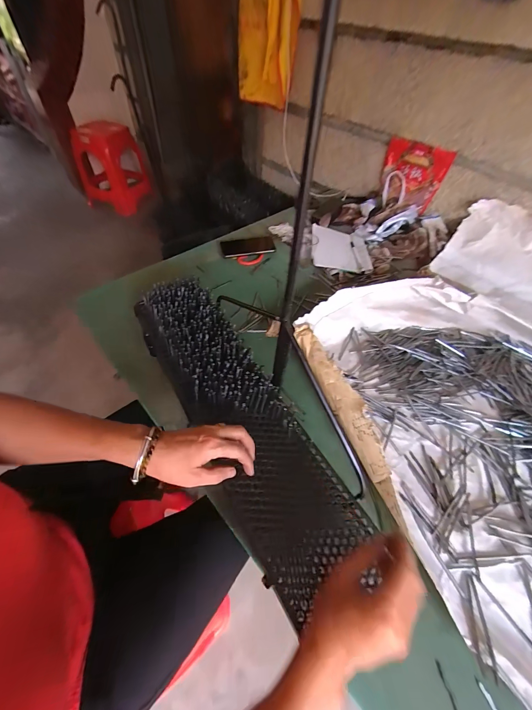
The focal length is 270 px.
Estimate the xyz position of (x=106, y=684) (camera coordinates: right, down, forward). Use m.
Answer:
(-0.193, 0.393, 0.340)

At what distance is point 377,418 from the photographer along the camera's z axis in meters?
0.535

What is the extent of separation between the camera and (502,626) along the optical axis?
37.1 centimetres

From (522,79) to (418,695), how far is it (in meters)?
1.207

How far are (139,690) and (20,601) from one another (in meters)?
0.235

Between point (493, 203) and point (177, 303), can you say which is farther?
point (493, 203)

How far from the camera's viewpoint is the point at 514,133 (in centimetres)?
71.6

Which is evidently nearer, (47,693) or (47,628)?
(47,693)

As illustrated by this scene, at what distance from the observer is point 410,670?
360 millimetres

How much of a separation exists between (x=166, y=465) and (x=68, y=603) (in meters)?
0.177

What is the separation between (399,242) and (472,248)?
0.208m

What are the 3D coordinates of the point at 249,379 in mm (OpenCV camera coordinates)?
(-26, 37, 423)

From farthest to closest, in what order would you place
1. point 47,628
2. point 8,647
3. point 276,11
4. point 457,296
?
point 276,11 → point 457,296 → point 47,628 → point 8,647

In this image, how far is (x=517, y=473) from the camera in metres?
0.491

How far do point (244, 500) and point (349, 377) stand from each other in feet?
1.095

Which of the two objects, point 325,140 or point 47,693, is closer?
point 47,693

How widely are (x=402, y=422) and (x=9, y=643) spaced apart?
565 mm

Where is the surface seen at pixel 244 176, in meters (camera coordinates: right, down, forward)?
(-0.102, -0.816, 1.223)

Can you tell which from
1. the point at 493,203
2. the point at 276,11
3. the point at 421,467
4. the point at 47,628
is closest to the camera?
the point at 47,628

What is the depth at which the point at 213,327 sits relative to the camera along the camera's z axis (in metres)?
0.479

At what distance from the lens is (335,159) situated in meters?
1.065

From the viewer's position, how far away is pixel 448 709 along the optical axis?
1.106ft

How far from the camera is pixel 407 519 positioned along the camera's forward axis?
428mm
